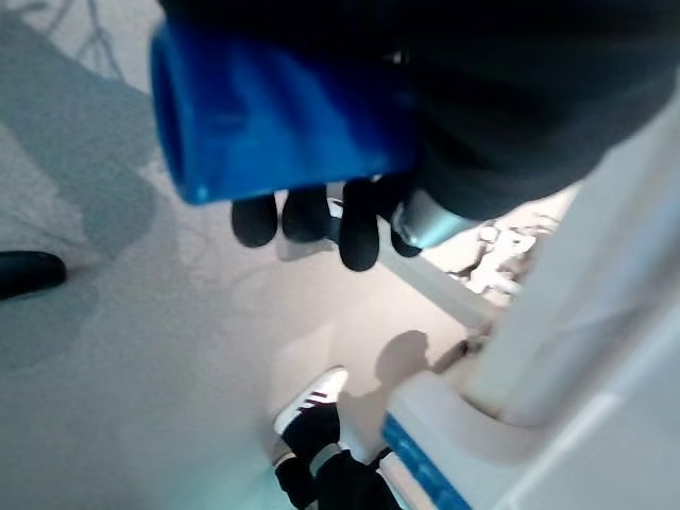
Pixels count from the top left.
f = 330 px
(1) Need depth of the surface at (321, 299) from the camera.
(A) 85.6 cm
(B) 50.4 cm
(C) 29.7 cm
Solution: (A) 85.6 cm
(2) What's the camera-distance offset of the surface at (256, 378) beyond the surface at (221, 51)?
(A) 241.2 cm
(B) 79.9 cm
(C) 166.9 cm
(D) 115.5 cm
Solution: (B) 79.9 cm
(3) Need depth of the surface at (82, 117) from the camera.
(A) 40.7 cm
(B) 21.2 cm
(C) 78.1 cm
(D) 11.0 cm
Solution: (A) 40.7 cm
(4) Give me the depth of the surface at (216, 173).
(A) 4.5 cm
(B) 6.4 cm
Solution: (B) 6.4 cm
(5) Along the viewing direction, how far away is the surface at (632, 286)?
(A) 7.2 cm
(B) 11.7 cm
(C) 19.2 cm
(D) 4.4 cm
Solution: (C) 19.2 cm
